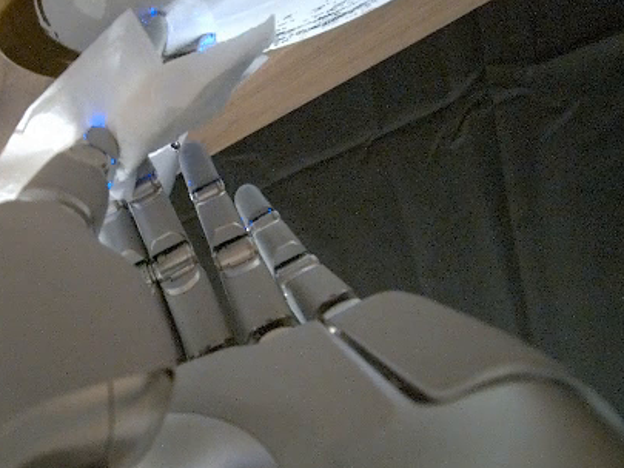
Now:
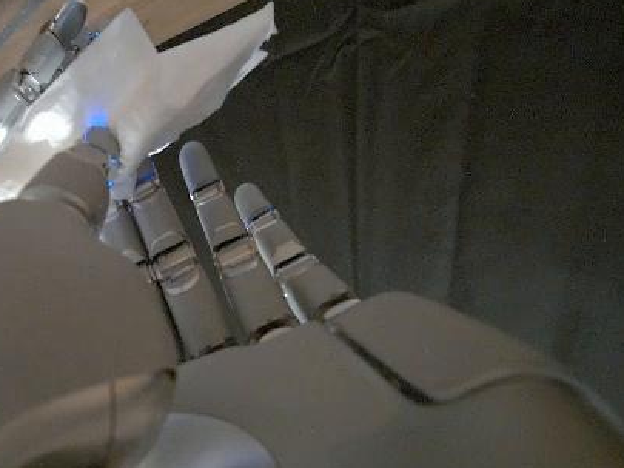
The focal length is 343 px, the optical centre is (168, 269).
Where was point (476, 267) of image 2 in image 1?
out of view
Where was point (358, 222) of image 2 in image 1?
[527, 309]
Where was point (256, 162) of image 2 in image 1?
[367, 242]
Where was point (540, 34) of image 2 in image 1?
out of view
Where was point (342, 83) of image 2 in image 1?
[477, 149]
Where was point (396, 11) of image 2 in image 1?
[546, 63]
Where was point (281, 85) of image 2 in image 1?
[392, 159]
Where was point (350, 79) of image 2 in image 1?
[488, 143]
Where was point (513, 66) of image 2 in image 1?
out of view
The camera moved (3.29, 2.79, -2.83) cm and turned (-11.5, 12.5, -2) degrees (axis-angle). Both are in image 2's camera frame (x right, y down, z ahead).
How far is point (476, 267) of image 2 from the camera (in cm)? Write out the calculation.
Same point in image 1: out of view, so can't triangulate
Estimated depth: about 38.5 cm
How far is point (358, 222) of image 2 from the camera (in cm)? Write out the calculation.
Same point in image 1: (527, 309)
Lens distortion: small
Without the rotation = (527, 309) rotated by (11.5, -12.5, 2) degrees = (396, 248)
Parallax in x = 396 - 358 = 38 px
Pixels from centre = 396 - 168 = 228 px
Depth = (focal length * move right - pixels from centre * move ahead) / parallax = (343 * 3.29 - 228 * (-2.83)) / 38 = (1128.47 - (-645.24)) / 38 = 1773.71 / 38 = 46.7 cm
